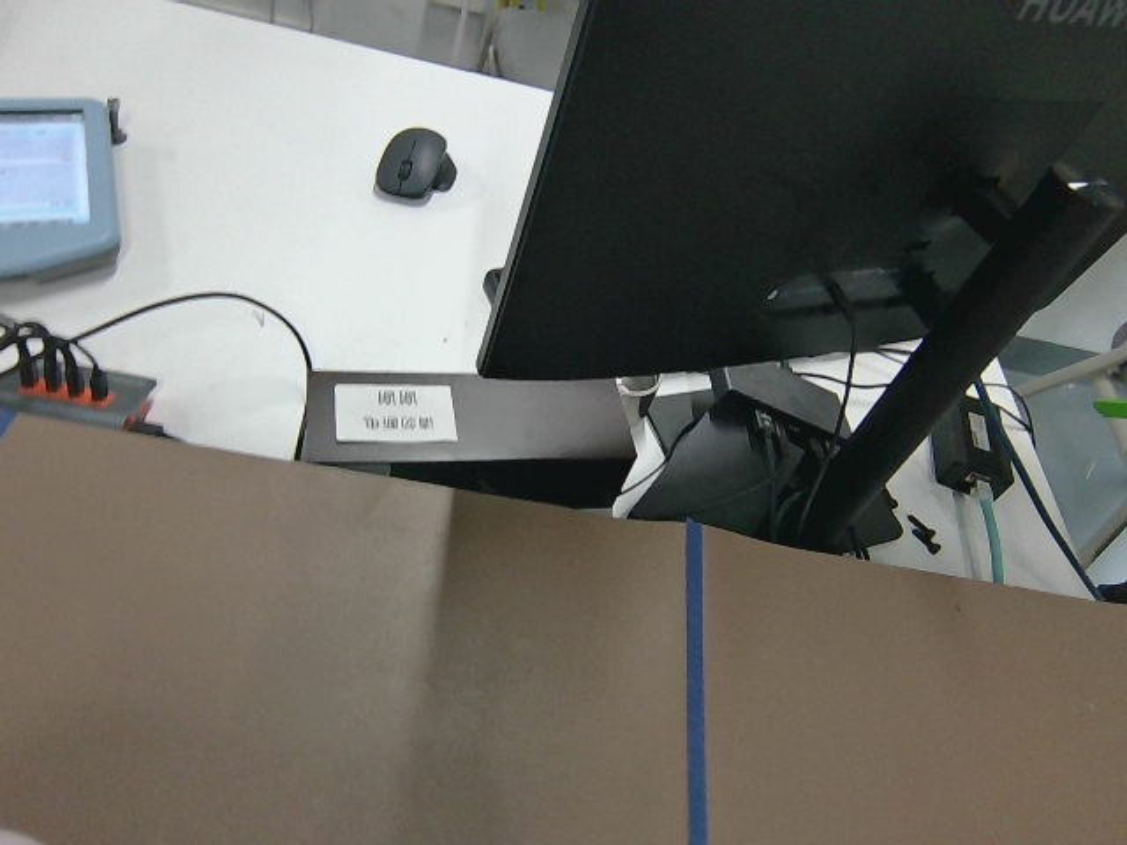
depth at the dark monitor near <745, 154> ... 16 in
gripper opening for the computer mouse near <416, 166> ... 3 in
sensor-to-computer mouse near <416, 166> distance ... 32 in
